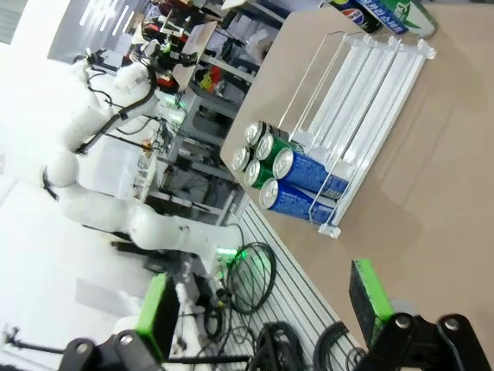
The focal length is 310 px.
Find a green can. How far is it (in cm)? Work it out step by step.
Location: (257, 172)
Opposite edges: (251, 186), (264, 165)
Apparent span = √((264 - 251)² + (186 - 165)²) = 25 px
Physical span ≈ 4.3 cm
Depth = focal length · physical span / apparent span = 310 · 4.3 / 25 = 53.3 cm
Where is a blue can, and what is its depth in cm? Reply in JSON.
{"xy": [294, 168], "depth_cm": 47.9}
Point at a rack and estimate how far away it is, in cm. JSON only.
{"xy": [365, 81], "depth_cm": 58.2}
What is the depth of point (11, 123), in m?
2.918
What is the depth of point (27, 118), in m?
3.021
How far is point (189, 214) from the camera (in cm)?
324.6
